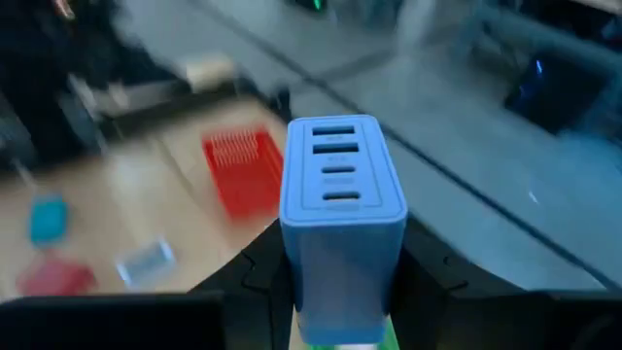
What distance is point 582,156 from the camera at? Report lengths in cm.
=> Somewhere near 225.3 cm.
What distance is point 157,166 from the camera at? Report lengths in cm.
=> Somewhere near 53.0 cm.
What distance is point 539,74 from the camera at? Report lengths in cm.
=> Somewhere near 232.3 cm.
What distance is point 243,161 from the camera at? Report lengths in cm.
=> Somewhere near 56.1 cm.
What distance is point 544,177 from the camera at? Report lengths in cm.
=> Somewhere near 202.5 cm.
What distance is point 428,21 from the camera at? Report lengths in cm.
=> Somewhere near 370.7 cm.
